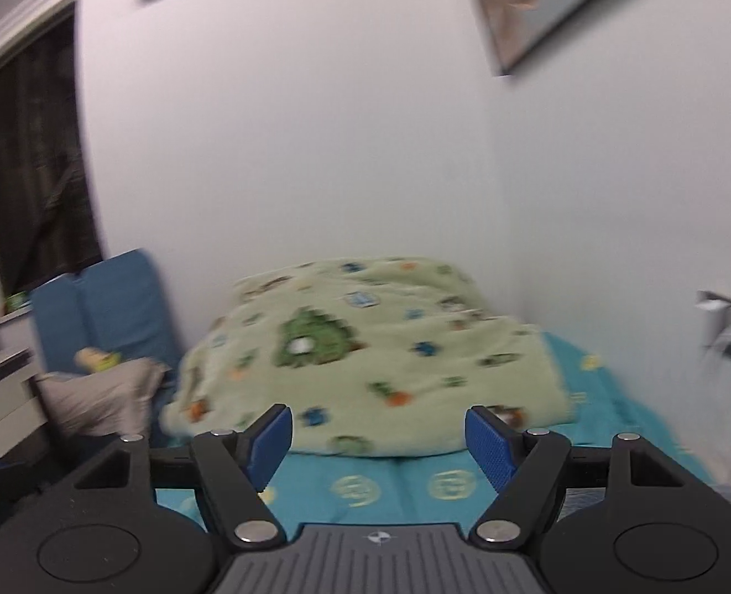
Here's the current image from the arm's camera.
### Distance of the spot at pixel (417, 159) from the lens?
About 51.0 in

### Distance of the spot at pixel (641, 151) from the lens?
About 20.9 in

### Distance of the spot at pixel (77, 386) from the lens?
About 40.5 in

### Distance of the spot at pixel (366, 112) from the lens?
About 49.6 in

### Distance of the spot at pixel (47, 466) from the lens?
About 38.5 in

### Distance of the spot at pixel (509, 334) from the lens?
About 35.9 in

